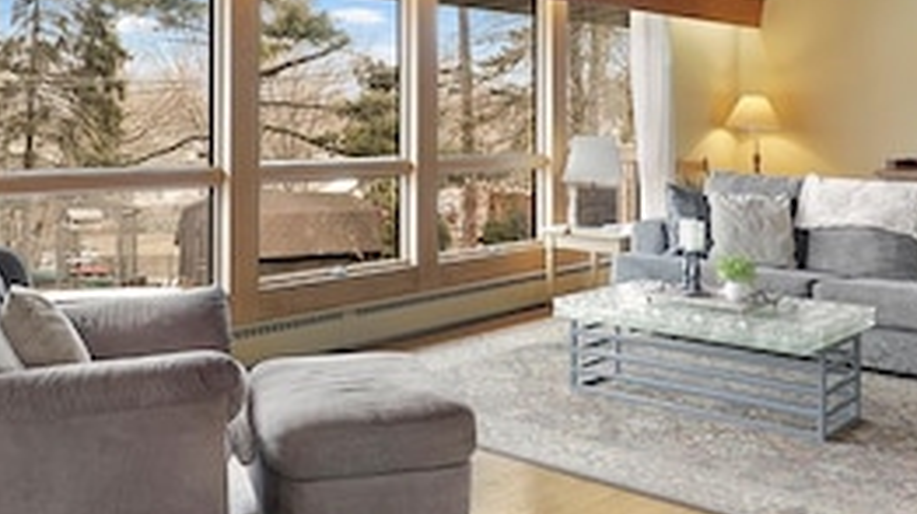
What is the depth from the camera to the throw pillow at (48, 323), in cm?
288.1
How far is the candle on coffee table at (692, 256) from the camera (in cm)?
479.3
